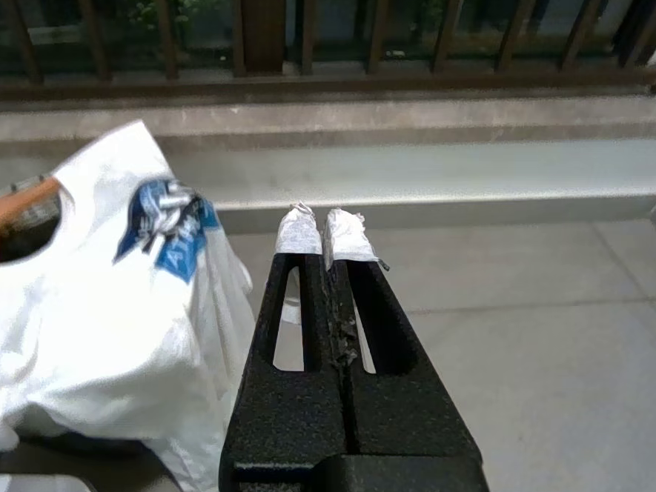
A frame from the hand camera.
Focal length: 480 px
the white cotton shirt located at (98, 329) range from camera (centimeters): 45.6
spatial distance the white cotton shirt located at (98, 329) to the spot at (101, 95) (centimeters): 56.6
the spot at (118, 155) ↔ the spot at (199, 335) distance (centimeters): 31.1
